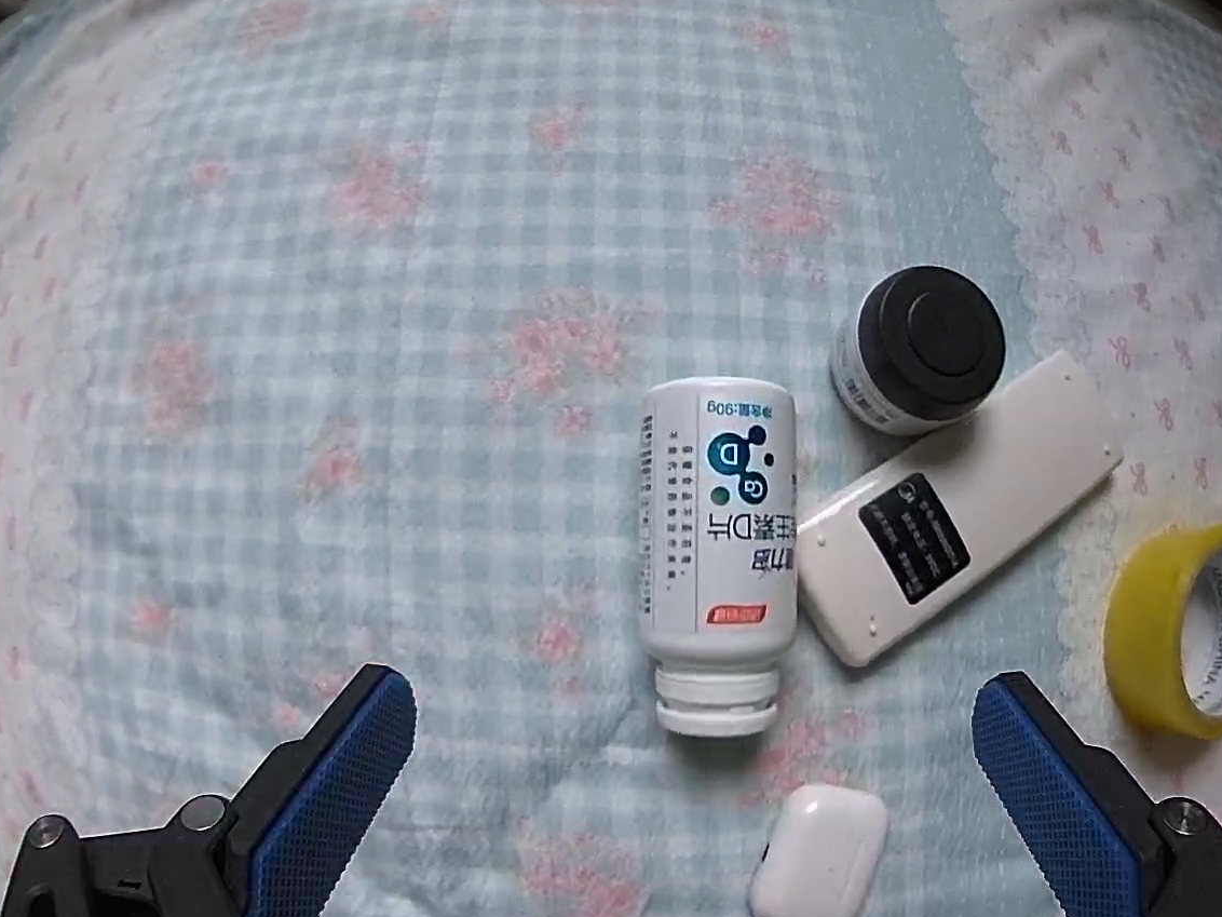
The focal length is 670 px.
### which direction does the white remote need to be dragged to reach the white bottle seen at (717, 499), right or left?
left

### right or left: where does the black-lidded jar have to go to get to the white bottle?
left

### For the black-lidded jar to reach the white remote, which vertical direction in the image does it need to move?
down

